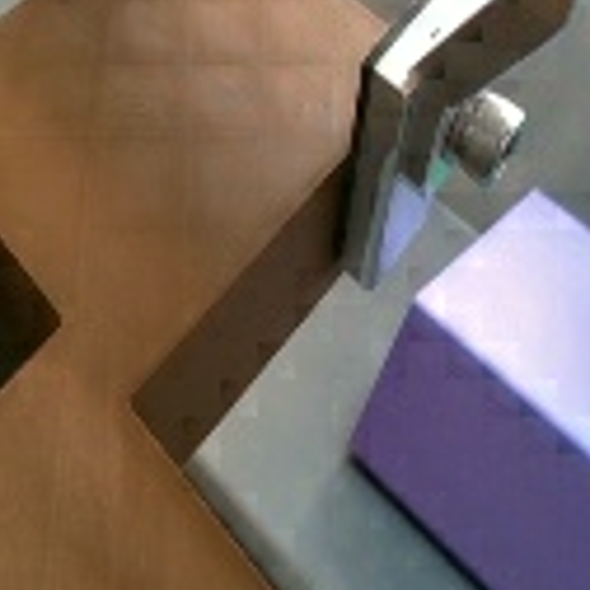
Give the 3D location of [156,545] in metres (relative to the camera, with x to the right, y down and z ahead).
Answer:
(-0.017, 0.023, 0.089)

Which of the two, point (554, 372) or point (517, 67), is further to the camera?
point (517, 67)

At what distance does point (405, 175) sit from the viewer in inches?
4.76

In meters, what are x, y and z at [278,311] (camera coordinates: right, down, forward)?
(-0.003, 0.002, 0.128)

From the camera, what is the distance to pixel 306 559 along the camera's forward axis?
0.739ft

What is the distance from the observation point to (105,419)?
0.10 m

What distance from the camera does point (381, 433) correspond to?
10.29 inches

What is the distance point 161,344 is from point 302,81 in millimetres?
46

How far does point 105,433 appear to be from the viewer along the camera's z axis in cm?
9.5

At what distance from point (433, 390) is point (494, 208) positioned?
0.30 m

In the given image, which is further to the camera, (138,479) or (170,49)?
(170,49)

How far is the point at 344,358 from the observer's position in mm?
321

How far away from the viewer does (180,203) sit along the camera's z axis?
0.373ft

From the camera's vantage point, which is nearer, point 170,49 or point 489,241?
point 170,49

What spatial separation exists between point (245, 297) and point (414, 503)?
0.16 metres

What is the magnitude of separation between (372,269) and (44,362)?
0.06 meters

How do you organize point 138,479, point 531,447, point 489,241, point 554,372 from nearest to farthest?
1. point 138,479
2. point 531,447
3. point 554,372
4. point 489,241

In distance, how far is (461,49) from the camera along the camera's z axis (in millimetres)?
107

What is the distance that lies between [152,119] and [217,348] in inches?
1.23

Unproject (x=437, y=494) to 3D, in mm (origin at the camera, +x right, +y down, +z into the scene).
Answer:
(47, 50, 255)

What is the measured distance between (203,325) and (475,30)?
5.0 centimetres

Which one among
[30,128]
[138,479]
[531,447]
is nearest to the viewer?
[138,479]

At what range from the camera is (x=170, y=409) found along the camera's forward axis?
11.0cm
